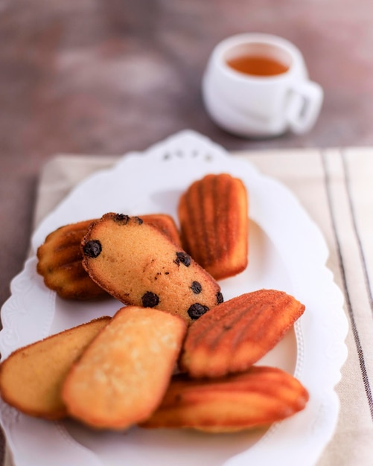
Input: What is the length of the golden brown cookie seen at (229, 400) at its widest or tallest, whichever is longer? Roughly is fine.
Output: about 3 inches
Input: To pick up the white ceramic cup, how wide is it across? Roughly is fine.
Output: about 3 inches
Input: Before I pick it up, is the cup handle wider than 2 inches? (yes/no)
Output: no
